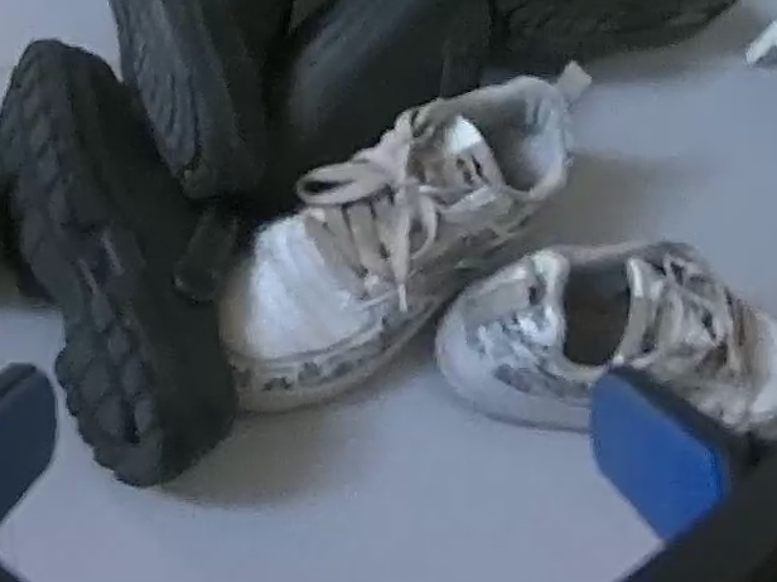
Query: For someone facing the camera, would it be right to tell them the plain white sneaker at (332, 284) is on their right compared to the chunky black shoe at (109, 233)? Return JSON.
Result: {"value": "no"}
Query: To separate the plain white sneaker from the chunky black shoe by inserting the gripper between them, on which side of the plain white sneaker does it enter in the image, left or right? Return JSON.
Result: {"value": "left"}
